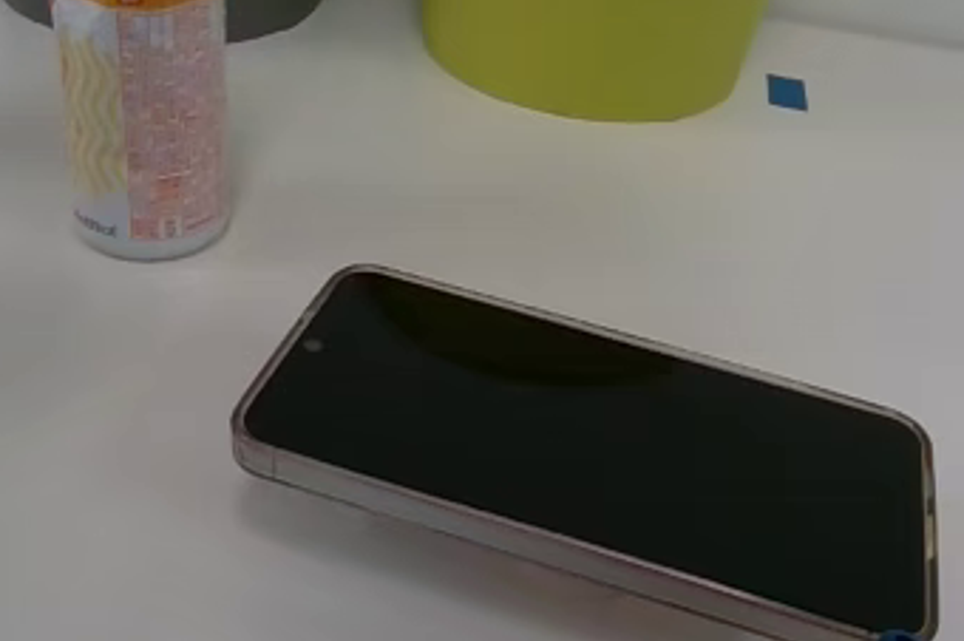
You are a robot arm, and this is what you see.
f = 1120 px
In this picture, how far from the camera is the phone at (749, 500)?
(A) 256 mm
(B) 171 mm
(A) 256 mm
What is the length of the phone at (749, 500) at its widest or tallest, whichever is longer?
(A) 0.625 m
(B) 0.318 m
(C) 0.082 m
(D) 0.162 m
(D) 0.162 m
